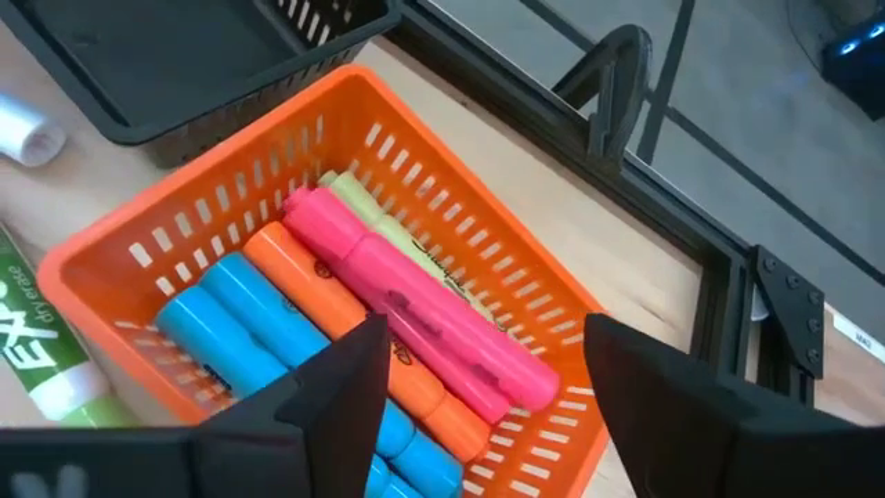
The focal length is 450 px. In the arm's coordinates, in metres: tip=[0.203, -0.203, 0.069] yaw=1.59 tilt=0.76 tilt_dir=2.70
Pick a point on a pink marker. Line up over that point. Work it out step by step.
Pink marker: at (414, 305)
Where the gripper would land: (399, 351)
Error right in the picture ≈ 0.002 m
Error up in the picture ≈ 0.017 m
Picture right, in the arm's axes = (cos(yaw), sin(yaw)) = (cos(1.59), sin(1.59)) = (-0.019, 1.000)
Picture up, in the arm's axes = (-sin(yaw), cos(yaw)) = (-1.000, -0.019)
Move = error right × picture right + error up × picture up = 0.002 × (-0.019, 1.000) + 0.017 × (-1.000, -0.019) = (-0.017, 0.002) m
Goal = tip + move = (0.203, -0.203) + (-0.017, 0.002) = (0.186, -0.201) m
Distance to move = √((-0.017)² + 0.002²) = 0.017 m
Lined up to begin with (within 0.02 m)? 0.017 < 0.02, so yes
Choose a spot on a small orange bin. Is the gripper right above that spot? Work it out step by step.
Small orange bin: at (555, 299)
Where the gripper would land: (399, 351)
Error right in the picture ≈ 0.053 m
Error up in the picture ≈ 0.020 m
Picture right, in the arm's axes = (cos(yaw), sin(yaw)) = (cos(1.59), sin(1.59)) = (-0.019, 1.000)
Picture up, in the arm's axes = (-sin(yaw), cos(yaw)) = (-1.000, -0.019)
Move = error right × picture right + error up × picture up = 0.053 × (-0.019, 1.000) + 0.020 × (-1.000, -0.019) = (-0.021, 0.053) m
Goal = tip + move = (0.203, -0.203) + (-0.021, 0.053) = (0.182, -0.150) m
Distance to move = √((-0.021)² + 0.053²) = 0.057 m
Lined up (within 0.02 m)? 0.057 ≥ 0.02, so no
